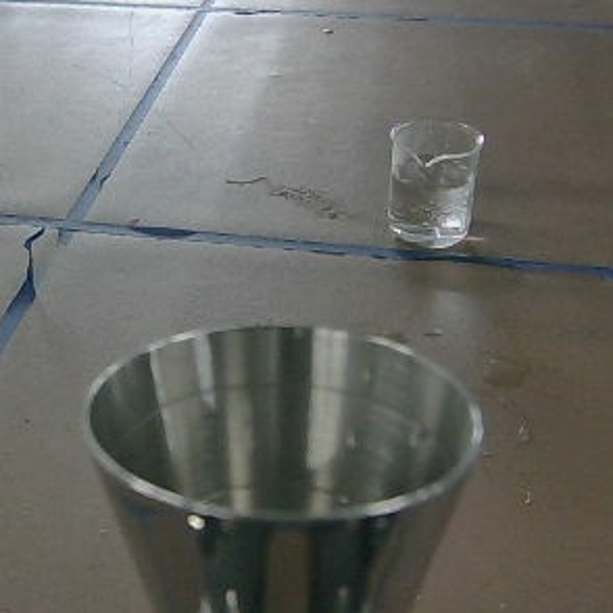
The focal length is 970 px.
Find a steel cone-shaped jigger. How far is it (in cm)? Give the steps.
Pixel: (267, 586)
Opposite edges: (119, 522), (445, 522)
Apparent size = 445 - 119 = 326 px
Real size ~ 6.1 cm
Depth = focal length * real size / apparent size = 970 * 6.1 / 326 = 18.2 cm
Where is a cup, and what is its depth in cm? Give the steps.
Pixel: (434, 153)
Opposite edges: (391, 181), (474, 184)
Apparent size = sqrt((474 - 391)**2 + (184 - 181)**2) = 83 px
Real size ~ 4.5 cm
Depth = focal length * real size / apparent size = 970 * 4.5 / 83 = 52.6 cm
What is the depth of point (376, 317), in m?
0.489
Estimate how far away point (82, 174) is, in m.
0.630
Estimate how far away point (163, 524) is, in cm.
17.4
